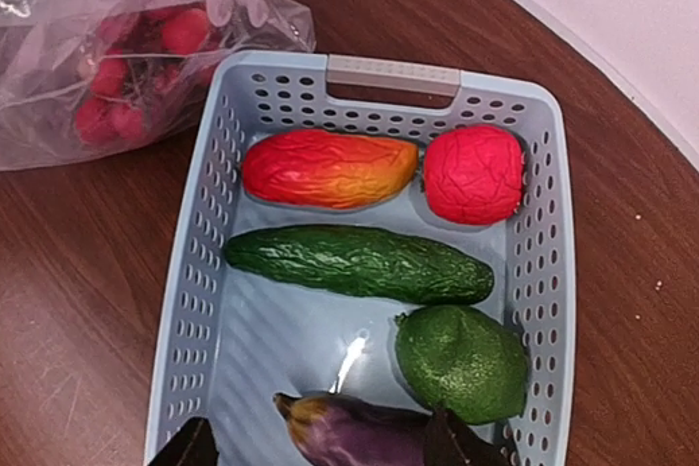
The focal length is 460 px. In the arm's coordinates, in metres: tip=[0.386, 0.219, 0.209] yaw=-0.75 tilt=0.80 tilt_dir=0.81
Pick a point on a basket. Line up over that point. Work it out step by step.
Basket: pixel (244, 338)
Spot straight below the gripper: (317, 396)
Offset right in the image ≈ -0.046 m
Offset up in the image ≈ 0.036 m
Image right, in the arm's axes = (cos(yaw), sin(yaw)) = (cos(-0.75), sin(-0.75)) = (0.732, -0.682)
Image up, in the arm's axes = (-sin(yaw), cos(yaw)) = (0.682, 0.732)
Move = offset right × image right + offset up × image up = -0.046 × (0.732, -0.682) + 0.036 × (0.682, 0.732) = (-0.009, 0.058) m
New position = tip + move = (0.386, 0.219) + (-0.009, 0.058) = (0.377, 0.277) m
Distance to move = √((-0.009)² + 0.058²) = 0.059 m
Lined up before the move (within 0.02 m)? 0.059 ≥ 0.02, so no
